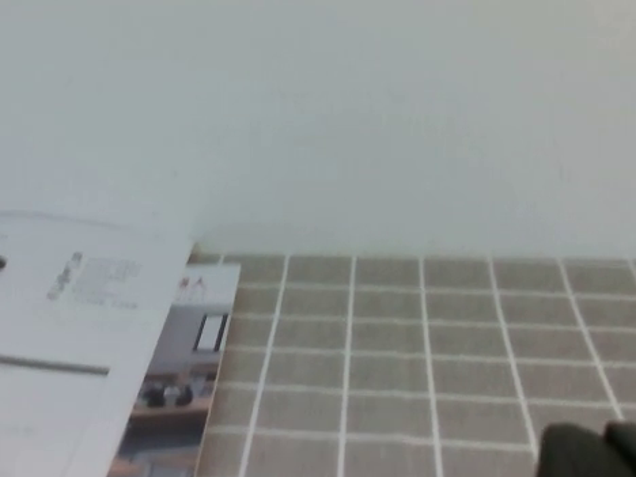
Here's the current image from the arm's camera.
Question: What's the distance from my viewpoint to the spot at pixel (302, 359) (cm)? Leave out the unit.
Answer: 48

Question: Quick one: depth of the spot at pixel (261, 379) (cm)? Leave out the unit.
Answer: 46

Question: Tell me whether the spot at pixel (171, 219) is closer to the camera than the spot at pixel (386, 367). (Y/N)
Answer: N.

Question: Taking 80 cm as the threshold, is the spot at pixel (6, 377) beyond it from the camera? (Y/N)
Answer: N.

